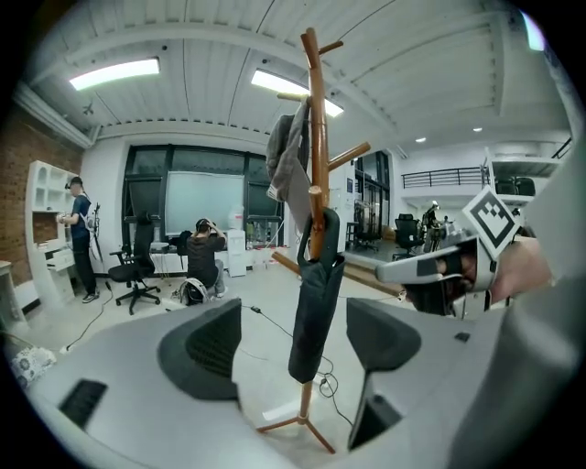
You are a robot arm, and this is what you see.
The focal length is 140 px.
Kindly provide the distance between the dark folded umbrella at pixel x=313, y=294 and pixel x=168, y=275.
8.5 ft.

